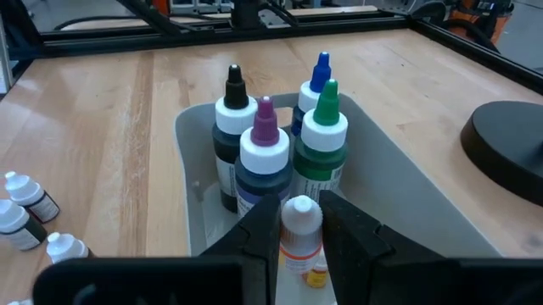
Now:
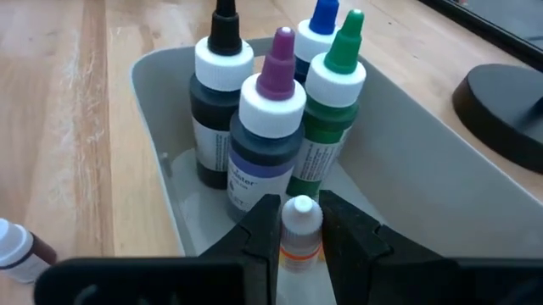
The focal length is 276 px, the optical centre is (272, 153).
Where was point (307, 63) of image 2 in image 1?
[302, 114]
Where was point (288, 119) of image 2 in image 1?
[275, 160]
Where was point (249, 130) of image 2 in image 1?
[247, 168]
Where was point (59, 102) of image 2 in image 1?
[113, 145]
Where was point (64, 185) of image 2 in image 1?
[112, 212]
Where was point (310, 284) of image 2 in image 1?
[307, 304]
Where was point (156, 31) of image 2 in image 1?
[192, 84]
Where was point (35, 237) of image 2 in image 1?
[89, 250]
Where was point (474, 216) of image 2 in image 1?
[445, 244]
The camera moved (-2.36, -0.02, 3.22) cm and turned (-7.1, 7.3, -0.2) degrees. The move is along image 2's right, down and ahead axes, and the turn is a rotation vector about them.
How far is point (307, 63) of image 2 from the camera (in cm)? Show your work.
Match in image 1: (302, 114)
Lens distortion: small
With the camera's turn undone = (302, 114) rotated by (7.1, -7.3, 0.2) degrees = (267, 79)
Parallax in x = 267 - 307 = -40 px
Pixels from centre = 267 - 272 = -5 px
Depth = (focal length × move right - pixels from centre × move ahead) / parallax = (276 × (-2.36) - (-5) × 3.22) / (-40) = (-651.36 - (-16.1)) / (-40) = -635.26 / (-40) = 15.9 cm
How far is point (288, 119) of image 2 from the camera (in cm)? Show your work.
Match in image 1: (275, 160)
Lens distortion: small
With the camera's turn undone = (275, 160) rotated by (7.1, -7.3, 0.2) degrees = (240, 126)
Parallax in x = 240 - 288 = -48 px
Pixels from centre = 240 - 272 = -32 px
Depth = (focal length × move right - pixels from centre × move ahead) / parallax = (276 × (-2.36) - (-32) × 3.22) / (-48) = (-651.36 - (-103.04)) / (-48) = -548.32 / (-48) = 11.4 cm
